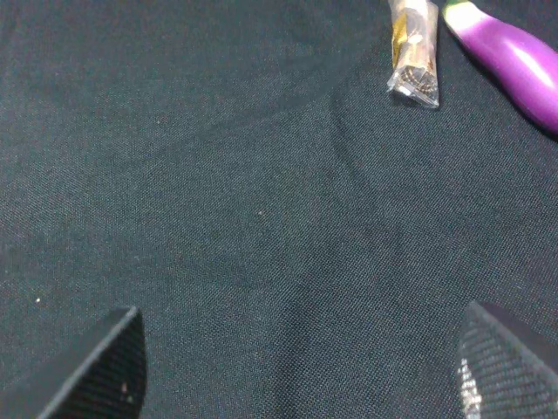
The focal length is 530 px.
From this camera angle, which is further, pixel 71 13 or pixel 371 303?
pixel 71 13

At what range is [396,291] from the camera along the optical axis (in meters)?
0.378

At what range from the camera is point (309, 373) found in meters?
0.347

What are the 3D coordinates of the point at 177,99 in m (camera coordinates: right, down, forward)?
(-0.094, -0.100, 0.470)

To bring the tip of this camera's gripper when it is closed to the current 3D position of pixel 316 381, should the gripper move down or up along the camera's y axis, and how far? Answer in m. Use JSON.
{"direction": "down", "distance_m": 0.079}

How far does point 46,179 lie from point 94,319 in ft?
0.428

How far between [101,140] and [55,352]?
0.179 m

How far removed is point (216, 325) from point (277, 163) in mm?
144

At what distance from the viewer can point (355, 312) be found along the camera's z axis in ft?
1.210

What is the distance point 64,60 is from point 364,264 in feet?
1.095

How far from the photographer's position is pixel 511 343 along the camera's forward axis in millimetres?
100

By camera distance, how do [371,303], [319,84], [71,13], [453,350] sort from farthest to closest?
[71,13]
[319,84]
[371,303]
[453,350]

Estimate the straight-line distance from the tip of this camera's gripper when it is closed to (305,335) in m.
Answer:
0.242

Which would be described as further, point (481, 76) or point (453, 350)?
point (481, 76)

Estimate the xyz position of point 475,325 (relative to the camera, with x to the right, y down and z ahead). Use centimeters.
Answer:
(4.0, 2.3, 11.2)

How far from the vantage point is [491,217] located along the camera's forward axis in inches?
16.18

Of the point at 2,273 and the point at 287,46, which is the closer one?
the point at 2,273

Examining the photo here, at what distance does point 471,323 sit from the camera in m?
0.107

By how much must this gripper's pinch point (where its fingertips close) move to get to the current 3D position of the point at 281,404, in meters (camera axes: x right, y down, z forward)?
(-0.005, 0.091, 0.213)

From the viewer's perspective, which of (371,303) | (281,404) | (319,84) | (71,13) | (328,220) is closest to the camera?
(281,404)

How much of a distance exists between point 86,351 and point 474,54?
1.573 feet

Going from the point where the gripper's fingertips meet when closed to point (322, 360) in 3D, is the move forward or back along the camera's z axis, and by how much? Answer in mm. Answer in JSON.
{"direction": "forward", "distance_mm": 228}

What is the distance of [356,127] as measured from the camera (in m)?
0.456

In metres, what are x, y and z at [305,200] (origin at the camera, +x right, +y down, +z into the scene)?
(0.017, -0.010, 0.417)

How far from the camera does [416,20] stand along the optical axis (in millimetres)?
493

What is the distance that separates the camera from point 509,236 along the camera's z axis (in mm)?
403

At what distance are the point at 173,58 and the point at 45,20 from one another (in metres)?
0.140
